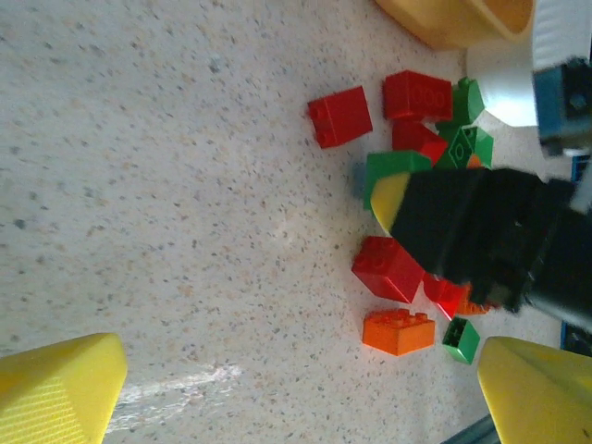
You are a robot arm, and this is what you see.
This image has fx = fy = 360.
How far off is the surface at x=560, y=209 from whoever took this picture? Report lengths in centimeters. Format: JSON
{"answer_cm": 14.7}
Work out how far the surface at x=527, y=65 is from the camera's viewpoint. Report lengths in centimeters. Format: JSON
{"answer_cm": 30.2}
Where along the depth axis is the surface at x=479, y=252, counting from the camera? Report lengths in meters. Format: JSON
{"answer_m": 0.174}
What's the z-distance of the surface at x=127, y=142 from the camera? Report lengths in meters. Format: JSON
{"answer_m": 0.164}
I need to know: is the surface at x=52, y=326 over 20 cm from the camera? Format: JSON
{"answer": false}
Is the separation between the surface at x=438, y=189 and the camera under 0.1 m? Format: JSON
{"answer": false}
